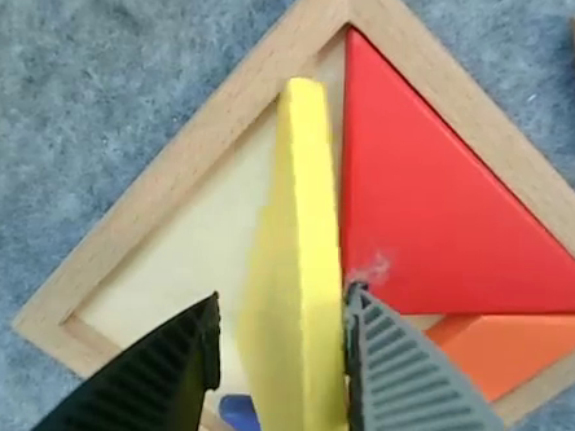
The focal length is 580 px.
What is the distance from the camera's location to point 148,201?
135 mm

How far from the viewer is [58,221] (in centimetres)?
14.6

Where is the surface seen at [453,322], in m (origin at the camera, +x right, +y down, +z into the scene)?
(0.043, 0.028, 0.153)

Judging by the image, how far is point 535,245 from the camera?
0.142 m

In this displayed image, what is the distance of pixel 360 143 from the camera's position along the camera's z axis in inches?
5.14

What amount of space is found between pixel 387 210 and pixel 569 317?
56 millimetres

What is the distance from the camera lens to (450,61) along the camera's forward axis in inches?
4.93

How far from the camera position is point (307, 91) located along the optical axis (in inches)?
4.98

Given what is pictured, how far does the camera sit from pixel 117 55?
130 mm

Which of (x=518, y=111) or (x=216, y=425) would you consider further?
(x=216, y=425)

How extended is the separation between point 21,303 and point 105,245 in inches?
1.43

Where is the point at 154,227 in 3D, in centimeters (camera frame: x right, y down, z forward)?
(-3.2, 0.3, 14.1)

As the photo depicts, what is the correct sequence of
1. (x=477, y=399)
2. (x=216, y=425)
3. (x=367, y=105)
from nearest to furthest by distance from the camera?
1. (x=477, y=399)
2. (x=367, y=105)
3. (x=216, y=425)

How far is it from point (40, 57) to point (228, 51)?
0.042 m

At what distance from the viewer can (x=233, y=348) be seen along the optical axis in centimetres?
16.1

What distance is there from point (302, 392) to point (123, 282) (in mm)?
59
